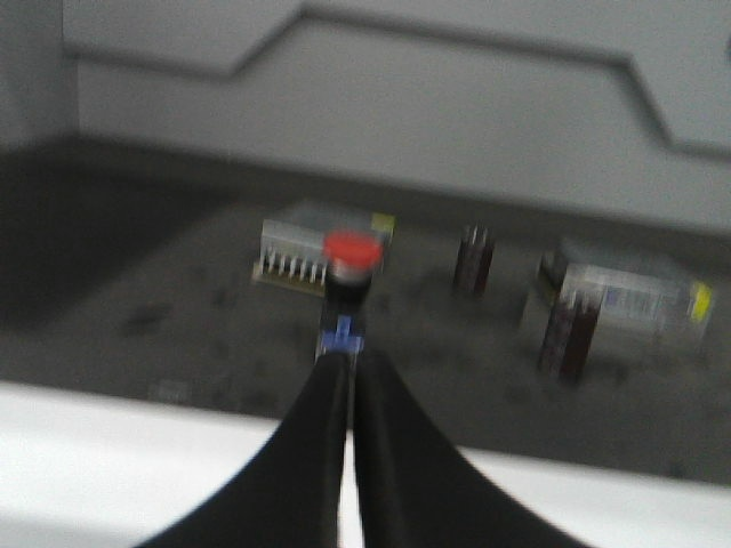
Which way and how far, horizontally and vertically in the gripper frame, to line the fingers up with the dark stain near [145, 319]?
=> The alignment correction needed for the dark stain near [145, 319] in the gripper frame is 136 mm to the left and 113 mm down.
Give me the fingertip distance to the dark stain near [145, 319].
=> Measured at the fingertips, my distance to the dark stain near [145, 319] is 300 mm.
